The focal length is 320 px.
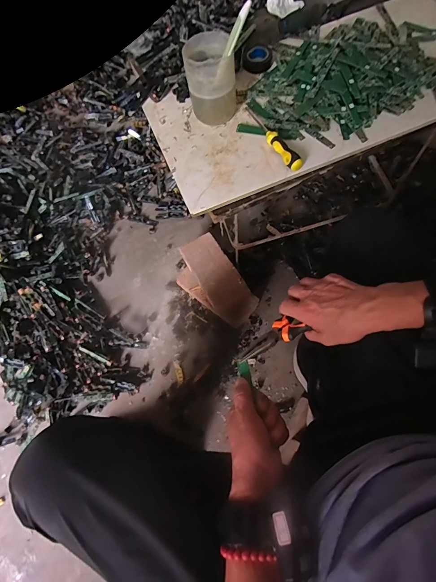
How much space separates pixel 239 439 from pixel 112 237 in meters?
0.772

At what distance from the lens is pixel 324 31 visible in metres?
0.589

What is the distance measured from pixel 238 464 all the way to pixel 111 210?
83.5cm

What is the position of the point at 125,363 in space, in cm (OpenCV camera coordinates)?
(-23.9, 18.8, 82.6)

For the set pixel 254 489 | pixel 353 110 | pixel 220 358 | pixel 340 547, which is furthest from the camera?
pixel 220 358

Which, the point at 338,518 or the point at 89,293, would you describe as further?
the point at 89,293

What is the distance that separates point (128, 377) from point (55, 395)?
17.3 centimetres

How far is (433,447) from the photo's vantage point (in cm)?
30.3

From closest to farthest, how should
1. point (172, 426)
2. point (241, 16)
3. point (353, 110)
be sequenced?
point (241, 16) → point (353, 110) → point (172, 426)

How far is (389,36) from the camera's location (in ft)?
1.792

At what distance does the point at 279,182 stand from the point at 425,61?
32.2 centimetres

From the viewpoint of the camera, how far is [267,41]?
0.593 m

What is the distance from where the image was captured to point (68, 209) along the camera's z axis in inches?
37.70

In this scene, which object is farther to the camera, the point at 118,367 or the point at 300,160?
the point at 118,367

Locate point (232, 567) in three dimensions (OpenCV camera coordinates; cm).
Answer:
(1.3, 25.3, 29.1)

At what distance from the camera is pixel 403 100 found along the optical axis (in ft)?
1.663

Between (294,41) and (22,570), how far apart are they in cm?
119.4

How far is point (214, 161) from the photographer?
508 millimetres

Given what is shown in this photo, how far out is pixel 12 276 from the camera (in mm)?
869

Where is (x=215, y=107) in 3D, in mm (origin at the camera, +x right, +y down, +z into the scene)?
(-3, -291, 507)

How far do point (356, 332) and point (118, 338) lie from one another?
2.097ft

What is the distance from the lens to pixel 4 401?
2.636ft

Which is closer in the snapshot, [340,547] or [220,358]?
[340,547]
